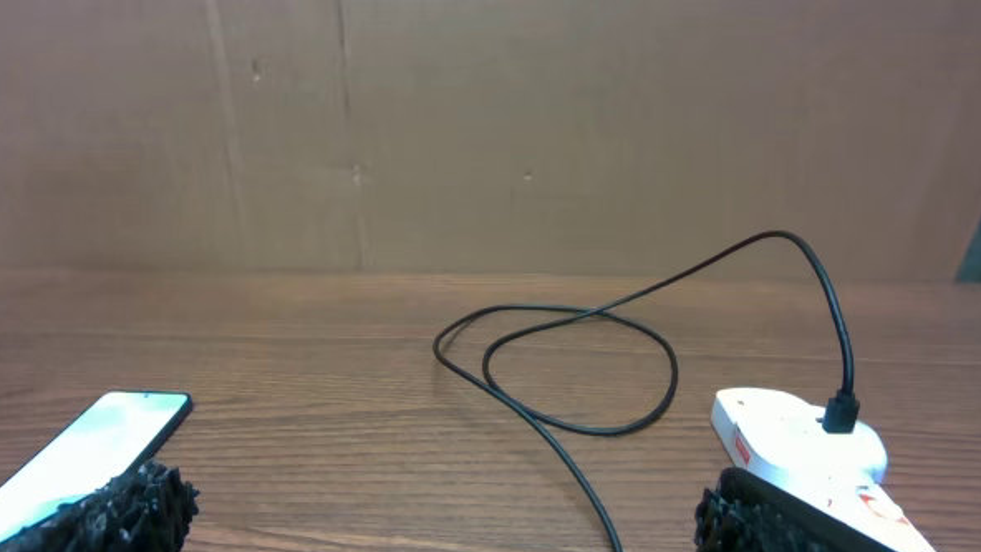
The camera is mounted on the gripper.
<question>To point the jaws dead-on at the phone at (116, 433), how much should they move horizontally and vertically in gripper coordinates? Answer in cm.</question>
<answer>left 24.0 centimeters / down 17.4 centimeters</answer>
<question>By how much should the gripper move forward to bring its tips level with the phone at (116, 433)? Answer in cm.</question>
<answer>about 23.0 centimeters</answer>
